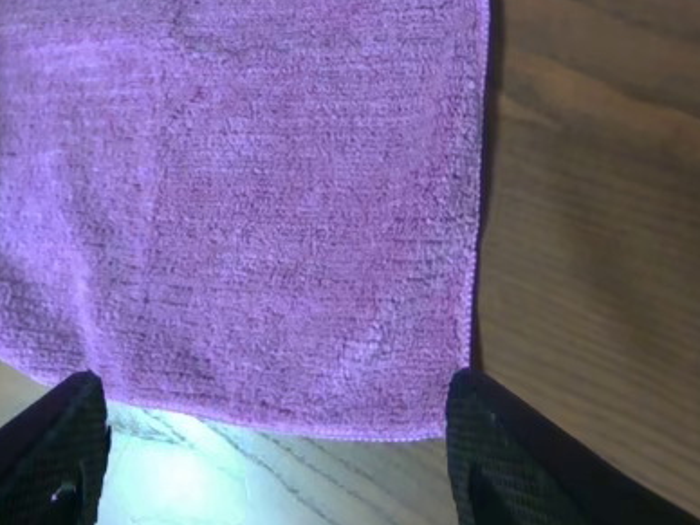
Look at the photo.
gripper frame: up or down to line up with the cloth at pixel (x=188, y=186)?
Down.
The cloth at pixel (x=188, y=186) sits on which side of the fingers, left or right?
Left.
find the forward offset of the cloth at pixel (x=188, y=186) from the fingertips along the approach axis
17.4cm.
